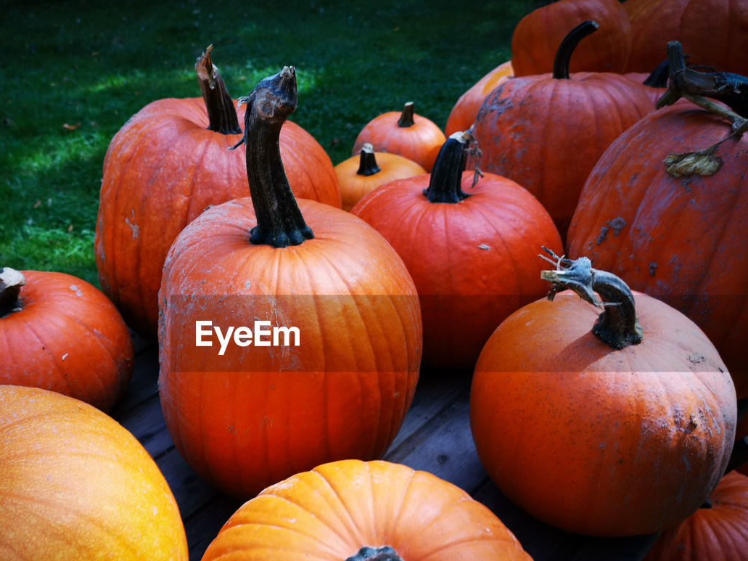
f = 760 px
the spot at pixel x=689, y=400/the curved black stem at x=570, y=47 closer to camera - The spot at pixel x=689, y=400
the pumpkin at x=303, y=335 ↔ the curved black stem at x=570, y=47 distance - 66.7cm
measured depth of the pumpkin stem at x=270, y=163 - 67.6cm
